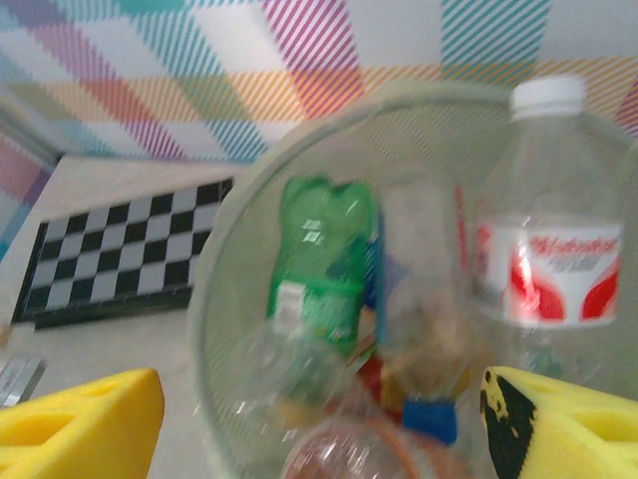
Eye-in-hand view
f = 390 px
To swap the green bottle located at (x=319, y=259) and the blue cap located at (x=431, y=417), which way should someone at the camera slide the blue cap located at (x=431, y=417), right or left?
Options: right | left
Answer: left
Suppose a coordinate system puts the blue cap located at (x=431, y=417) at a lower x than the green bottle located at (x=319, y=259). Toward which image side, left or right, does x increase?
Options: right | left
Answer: left
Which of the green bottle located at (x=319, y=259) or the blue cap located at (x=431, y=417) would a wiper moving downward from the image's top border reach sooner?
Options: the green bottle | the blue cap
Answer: the green bottle
